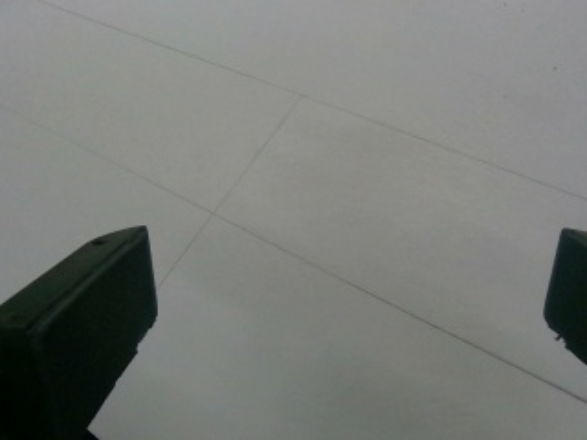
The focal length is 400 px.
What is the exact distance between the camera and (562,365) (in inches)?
6.29

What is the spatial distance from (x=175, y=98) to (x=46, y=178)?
8.9cm

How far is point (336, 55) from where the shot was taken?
0.843 ft

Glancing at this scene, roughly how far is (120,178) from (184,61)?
0.314 feet

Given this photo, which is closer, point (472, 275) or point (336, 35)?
point (472, 275)

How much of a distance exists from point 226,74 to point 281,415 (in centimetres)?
20.4

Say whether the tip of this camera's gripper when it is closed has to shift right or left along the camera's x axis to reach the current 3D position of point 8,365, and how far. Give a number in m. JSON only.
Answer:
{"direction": "left", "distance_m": 0.054}

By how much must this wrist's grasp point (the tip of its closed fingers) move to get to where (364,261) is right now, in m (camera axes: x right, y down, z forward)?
(0.020, 0.013, 0.080)

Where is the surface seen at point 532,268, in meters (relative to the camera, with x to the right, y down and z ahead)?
(0.111, 0.022, 0.179)

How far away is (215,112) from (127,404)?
0.538ft

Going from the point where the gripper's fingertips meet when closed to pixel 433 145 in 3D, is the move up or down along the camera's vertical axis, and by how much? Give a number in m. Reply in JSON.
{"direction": "up", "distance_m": 0.047}

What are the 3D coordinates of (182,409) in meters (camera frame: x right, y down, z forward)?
(-0.047, 0.081, 0.172)

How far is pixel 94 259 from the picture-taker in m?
0.08

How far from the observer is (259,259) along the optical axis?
0.652 ft

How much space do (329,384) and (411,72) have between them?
0.19m

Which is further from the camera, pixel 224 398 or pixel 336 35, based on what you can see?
pixel 336 35

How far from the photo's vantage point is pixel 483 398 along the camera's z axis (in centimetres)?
15.8

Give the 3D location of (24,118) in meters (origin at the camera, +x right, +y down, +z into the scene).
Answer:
(-0.174, -0.066, 0.264)

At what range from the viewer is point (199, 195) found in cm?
22.0

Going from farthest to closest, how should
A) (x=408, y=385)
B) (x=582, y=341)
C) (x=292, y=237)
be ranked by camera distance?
(x=292, y=237) → (x=408, y=385) → (x=582, y=341)

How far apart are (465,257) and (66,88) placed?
0.27 meters

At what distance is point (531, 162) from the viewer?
0.670 feet

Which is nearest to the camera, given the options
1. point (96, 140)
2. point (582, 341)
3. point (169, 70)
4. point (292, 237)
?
point (582, 341)

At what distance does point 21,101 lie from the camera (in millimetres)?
272

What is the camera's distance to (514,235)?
0.19 m

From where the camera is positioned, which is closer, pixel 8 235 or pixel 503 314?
pixel 503 314

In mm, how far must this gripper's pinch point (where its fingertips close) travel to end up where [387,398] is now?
89
